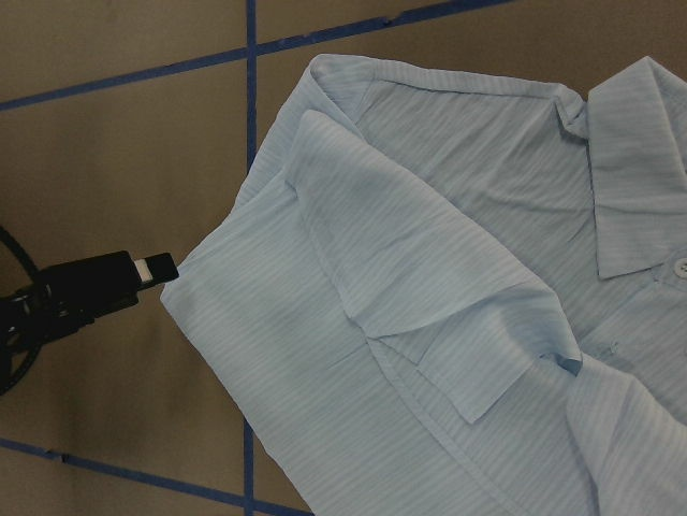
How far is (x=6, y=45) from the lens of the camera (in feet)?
1.880

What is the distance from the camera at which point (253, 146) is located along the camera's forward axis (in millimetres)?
429

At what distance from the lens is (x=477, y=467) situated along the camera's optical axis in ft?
1.136

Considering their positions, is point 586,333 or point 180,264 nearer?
point 586,333

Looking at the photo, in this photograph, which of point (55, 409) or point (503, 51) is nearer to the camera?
point (503, 51)

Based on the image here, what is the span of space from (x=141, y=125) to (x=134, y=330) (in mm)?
199

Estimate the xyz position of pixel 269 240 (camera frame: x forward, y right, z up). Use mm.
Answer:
(414, -62, 13)

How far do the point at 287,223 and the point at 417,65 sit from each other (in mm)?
157

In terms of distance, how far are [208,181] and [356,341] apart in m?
0.198

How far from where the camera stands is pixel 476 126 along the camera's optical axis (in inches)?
13.79

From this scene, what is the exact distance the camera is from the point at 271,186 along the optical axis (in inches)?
16.20

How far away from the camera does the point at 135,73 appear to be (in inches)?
19.11

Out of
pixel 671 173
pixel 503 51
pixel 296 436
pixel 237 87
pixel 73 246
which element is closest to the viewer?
pixel 671 173

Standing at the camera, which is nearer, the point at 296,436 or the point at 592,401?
the point at 592,401

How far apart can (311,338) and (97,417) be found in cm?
26.6

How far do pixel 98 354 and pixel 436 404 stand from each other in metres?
0.347

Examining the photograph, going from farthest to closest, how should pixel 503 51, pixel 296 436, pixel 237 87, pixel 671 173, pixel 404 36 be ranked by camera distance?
1. pixel 237 87
2. pixel 296 436
3. pixel 404 36
4. pixel 503 51
5. pixel 671 173

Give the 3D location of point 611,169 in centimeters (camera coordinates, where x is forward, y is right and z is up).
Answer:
(31.3, 16.8, 5.5)

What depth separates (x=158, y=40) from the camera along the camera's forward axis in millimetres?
475

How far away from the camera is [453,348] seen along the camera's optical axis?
13.98 inches

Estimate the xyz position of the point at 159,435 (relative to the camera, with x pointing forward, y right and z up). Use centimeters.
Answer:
(46.9, -17.5, -16.9)

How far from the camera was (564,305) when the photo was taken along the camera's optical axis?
32.7 centimetres

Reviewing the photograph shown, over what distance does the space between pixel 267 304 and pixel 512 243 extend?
0.660 feet
